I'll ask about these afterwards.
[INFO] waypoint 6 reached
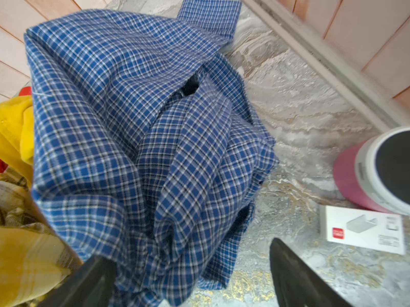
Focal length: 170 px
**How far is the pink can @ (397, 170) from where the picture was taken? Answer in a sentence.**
I'd estimate 5.3 inches.

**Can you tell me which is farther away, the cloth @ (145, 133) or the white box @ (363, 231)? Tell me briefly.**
Looks like the white box.

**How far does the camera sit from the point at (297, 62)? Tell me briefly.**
8.9 inches, roughly.

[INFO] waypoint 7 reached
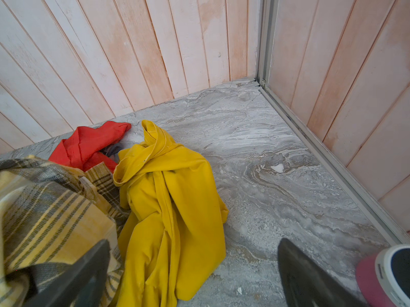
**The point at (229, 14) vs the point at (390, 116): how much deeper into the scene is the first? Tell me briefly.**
6.7 inches, approximately.

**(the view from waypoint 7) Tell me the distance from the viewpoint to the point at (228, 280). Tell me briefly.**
Approximately 9.3 inches.

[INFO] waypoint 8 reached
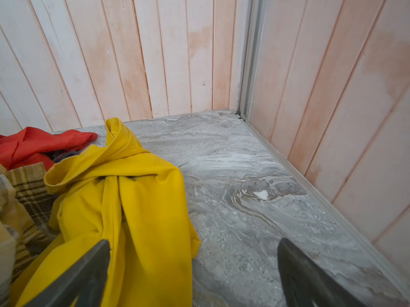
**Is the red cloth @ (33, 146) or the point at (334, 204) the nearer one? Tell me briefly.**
The red cloth @ (33, 146), it seems.

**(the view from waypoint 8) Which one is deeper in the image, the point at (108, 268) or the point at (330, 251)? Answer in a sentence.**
It's the point at (330, 251).

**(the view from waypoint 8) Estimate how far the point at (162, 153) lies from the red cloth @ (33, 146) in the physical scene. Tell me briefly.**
roughly 8.4 inches

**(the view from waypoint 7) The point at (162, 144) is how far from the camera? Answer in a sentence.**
The point at (162, 144) sits about 10.5 inches away.

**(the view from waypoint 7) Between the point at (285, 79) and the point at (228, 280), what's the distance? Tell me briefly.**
Roughly 18.2 inches in a straight line.

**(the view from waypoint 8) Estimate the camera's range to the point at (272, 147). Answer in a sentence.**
The camera is 18.6 inches from the point at (272, 147).

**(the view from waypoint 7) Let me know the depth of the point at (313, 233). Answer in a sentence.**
I'd say 10.2 inches.

